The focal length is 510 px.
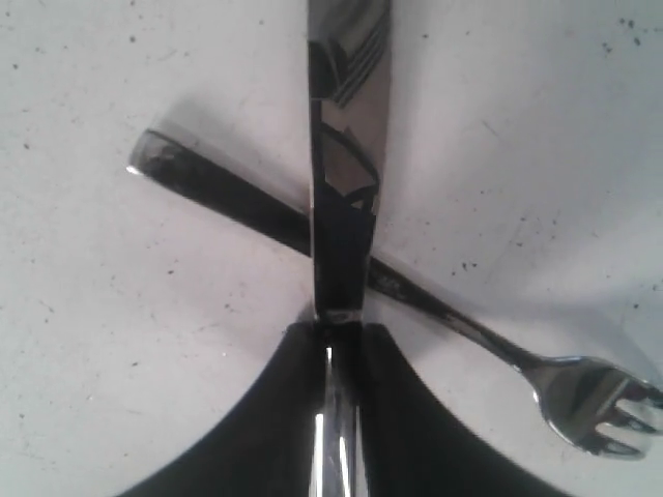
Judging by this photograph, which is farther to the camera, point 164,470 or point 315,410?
point 315,410

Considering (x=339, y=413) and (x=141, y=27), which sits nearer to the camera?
(x=141, y=27)

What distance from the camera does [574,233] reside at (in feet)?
0.403

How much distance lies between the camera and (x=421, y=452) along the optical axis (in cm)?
6.8

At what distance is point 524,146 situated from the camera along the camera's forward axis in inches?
4.55

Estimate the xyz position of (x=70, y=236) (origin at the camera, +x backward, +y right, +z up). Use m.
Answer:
(-0.109, -0.055, -0.002)

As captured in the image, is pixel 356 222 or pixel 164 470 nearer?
pixel 164 470

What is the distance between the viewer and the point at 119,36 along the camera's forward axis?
0.327 feet

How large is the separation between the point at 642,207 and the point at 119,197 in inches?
4.72

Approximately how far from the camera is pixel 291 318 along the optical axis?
4.75 inches

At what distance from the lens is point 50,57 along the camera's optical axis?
0.099 metres

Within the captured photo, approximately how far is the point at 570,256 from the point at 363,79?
0.217 ft

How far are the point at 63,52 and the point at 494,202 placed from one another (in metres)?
0.096

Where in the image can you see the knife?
(348,124)

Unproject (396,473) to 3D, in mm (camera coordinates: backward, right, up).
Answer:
(-65, 8, -32)

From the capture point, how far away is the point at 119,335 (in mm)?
117

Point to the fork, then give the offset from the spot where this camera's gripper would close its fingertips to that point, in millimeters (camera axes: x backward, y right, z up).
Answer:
(580, 402), offset (-11, 62, -13)

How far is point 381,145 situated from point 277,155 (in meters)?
0.023

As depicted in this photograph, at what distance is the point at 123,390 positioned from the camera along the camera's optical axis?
0.121 metres
